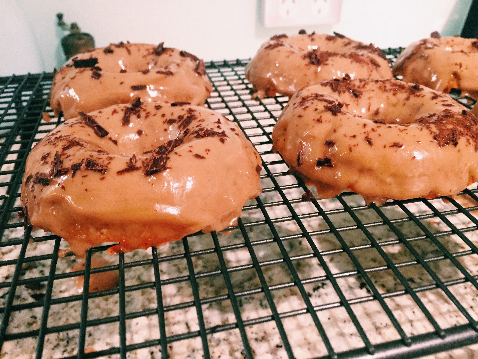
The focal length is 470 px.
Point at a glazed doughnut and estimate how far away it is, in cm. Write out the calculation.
Position in the image: (139, 175)
Endpoints: (21, 191), (260, 162)
Apparent span = √((260 - 21)² + (191 - 162)²) = 241 px
Actual span ≈ 8.4 cm
Depth = focal length · actual span / apparent span = 470 · 8.4 / 241 = 16.4 cm
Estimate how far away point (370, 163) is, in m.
0.177
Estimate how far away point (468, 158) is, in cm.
18.2
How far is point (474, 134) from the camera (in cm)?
18.8
